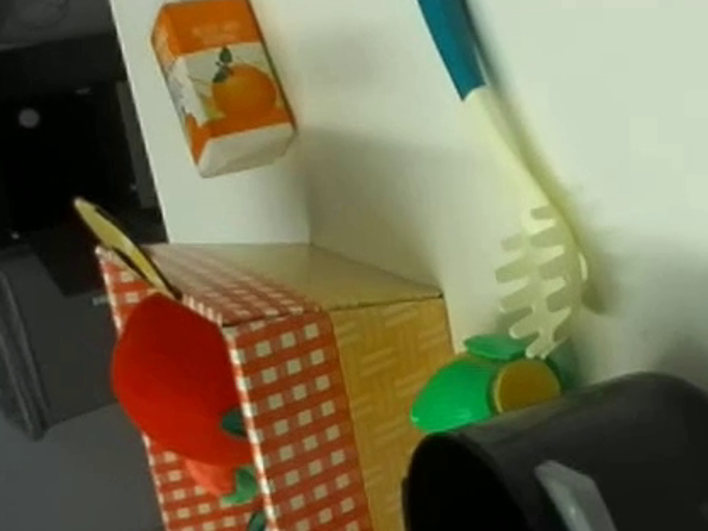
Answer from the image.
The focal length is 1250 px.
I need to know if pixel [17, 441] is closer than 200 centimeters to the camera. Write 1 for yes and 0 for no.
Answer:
0
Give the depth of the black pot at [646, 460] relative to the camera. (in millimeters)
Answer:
323 millimeters.
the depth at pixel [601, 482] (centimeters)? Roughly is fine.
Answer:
31 centimeters.
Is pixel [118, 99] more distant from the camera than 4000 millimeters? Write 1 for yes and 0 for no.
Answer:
0
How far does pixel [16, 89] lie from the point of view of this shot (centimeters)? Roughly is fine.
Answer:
225 centimeters.
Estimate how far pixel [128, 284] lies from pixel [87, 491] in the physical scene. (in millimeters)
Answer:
2313 millimeters.
